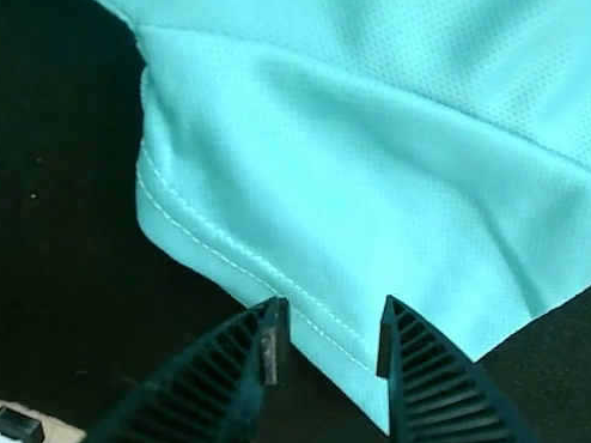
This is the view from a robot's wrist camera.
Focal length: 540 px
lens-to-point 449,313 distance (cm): 16
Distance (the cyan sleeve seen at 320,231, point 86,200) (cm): 6
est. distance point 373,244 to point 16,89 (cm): 10
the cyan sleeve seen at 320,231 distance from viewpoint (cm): 14
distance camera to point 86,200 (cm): 15
